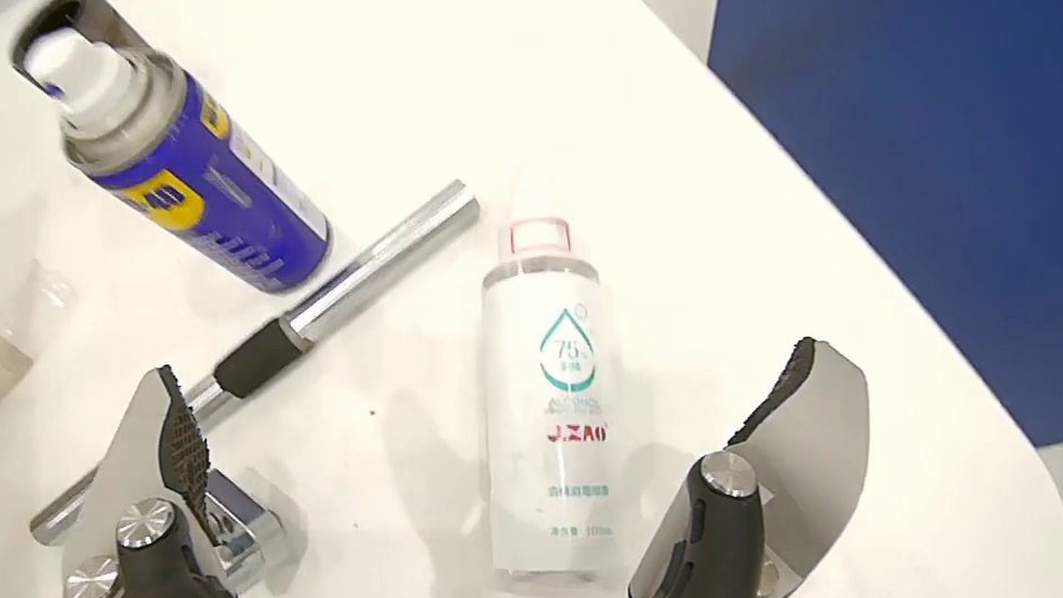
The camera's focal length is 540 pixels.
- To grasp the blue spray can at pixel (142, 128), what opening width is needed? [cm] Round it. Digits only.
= 4
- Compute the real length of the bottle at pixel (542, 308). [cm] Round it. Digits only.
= 14
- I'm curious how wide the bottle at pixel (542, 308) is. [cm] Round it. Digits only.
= 4
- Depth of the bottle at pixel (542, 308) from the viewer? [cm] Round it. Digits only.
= 18
